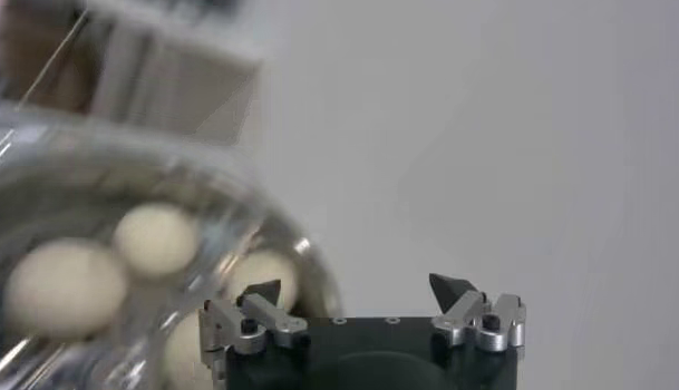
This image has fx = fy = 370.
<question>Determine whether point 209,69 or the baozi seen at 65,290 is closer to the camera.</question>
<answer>The baozi seen at 65,290</answer>
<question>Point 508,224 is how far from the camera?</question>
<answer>456mm</answer>
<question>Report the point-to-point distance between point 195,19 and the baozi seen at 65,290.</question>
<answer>767mm</answer>
